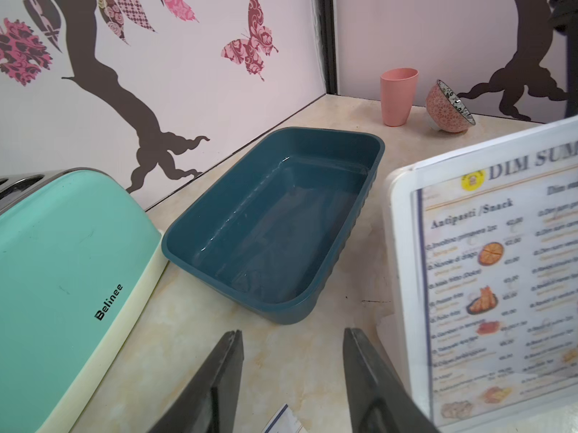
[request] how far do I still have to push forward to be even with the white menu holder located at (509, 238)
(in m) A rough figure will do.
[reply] Roughly 0.05 m.
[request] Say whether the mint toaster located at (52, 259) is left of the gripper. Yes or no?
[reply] yes
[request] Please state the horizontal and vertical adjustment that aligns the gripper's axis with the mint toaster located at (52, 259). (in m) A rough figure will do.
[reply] You'd move 0.25 m left and 0.07 m down.
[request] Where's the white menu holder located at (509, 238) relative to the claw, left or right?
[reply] Right!
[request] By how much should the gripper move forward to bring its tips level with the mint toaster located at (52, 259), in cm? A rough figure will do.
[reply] That'd be 14 cm.
